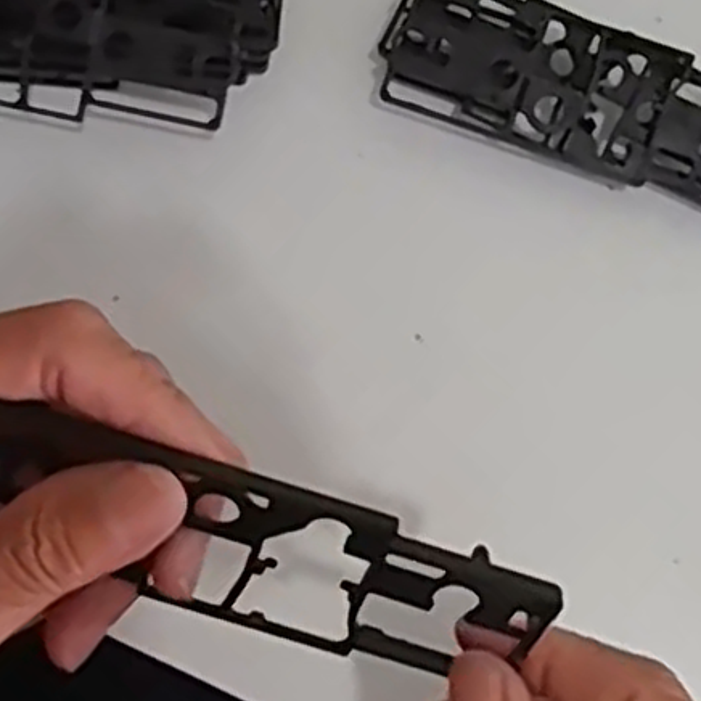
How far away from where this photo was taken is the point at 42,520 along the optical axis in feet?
0.63

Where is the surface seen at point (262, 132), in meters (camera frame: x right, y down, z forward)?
(-0.028, -0.070, 0.326)

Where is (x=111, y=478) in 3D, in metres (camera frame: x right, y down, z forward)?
(-0.044, 0.023, 0.193)

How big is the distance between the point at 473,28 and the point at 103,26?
0.378ft

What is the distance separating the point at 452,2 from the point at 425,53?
0.78 inches

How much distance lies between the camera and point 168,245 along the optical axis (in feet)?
1.05

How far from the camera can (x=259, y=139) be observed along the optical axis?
1.068ft

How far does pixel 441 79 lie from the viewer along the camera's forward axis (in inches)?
12.50

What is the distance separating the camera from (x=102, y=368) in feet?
0.63

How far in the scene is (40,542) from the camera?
0.631 ft

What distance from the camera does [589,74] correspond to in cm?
32.2

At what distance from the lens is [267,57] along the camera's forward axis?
0.33 meters

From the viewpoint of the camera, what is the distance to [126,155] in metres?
0.32

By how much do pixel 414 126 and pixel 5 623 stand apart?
0.646 ft

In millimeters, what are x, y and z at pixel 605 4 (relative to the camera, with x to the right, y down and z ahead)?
(87, -118, 343)
